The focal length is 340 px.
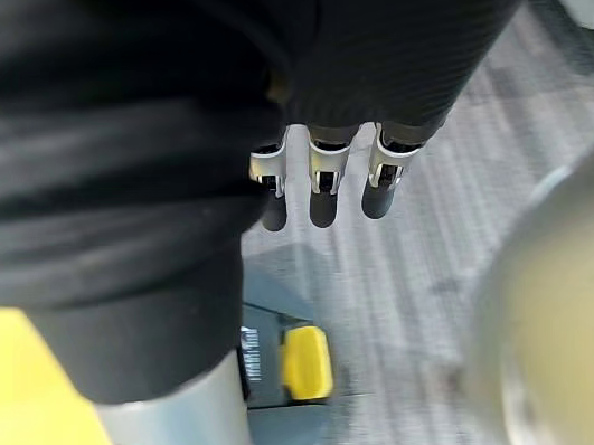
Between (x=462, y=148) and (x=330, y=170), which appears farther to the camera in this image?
(x=462, y=148)

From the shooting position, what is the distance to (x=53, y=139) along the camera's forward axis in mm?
43

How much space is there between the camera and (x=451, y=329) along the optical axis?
0.547m

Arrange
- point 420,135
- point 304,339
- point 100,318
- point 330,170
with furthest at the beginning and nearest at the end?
point 304,339, point 330,170, point 420,135, point 100,318

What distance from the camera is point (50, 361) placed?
0.998ft

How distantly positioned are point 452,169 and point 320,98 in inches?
25.86

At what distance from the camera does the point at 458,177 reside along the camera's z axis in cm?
64.4

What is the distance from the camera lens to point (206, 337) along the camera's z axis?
65mm

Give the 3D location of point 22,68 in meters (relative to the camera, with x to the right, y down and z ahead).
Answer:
(-0.031, -0.017, 0.039)

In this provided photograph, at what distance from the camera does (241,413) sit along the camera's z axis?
0.257 feet

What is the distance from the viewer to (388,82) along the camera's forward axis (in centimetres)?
7.2

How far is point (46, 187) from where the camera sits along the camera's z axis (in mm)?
44

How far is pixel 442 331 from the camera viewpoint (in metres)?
0.552

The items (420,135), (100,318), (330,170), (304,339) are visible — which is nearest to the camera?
(100,318)

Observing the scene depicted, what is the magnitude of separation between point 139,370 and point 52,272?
0.023m

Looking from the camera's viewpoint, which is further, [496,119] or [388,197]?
[496,119]

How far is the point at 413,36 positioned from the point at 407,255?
60.5 centimetres

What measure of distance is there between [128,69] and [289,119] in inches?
1.59

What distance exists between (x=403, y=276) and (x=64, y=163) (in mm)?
625

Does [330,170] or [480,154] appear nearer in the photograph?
[330,170]

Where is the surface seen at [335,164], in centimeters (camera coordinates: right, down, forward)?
(1.6, -2.3, 13.9)

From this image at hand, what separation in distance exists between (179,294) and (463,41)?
0.228 ft

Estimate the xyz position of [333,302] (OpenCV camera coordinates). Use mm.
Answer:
(73, 159, 658)
